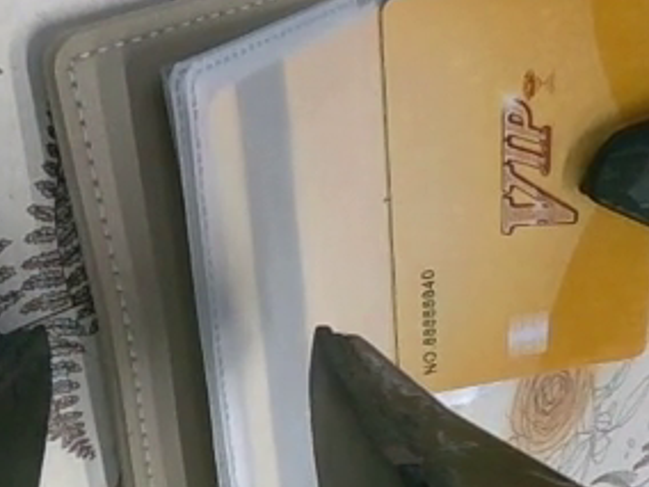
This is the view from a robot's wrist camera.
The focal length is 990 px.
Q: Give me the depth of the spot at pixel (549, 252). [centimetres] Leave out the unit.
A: 20.4
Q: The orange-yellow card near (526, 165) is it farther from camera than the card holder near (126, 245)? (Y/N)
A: Y
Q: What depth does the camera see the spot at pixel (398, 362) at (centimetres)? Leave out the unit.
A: 20.2
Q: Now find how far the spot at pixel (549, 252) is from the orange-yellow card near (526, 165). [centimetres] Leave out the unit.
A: 2.1
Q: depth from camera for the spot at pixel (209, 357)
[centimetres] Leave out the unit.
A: 15.4
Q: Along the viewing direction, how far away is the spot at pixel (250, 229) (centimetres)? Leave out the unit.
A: 15.3
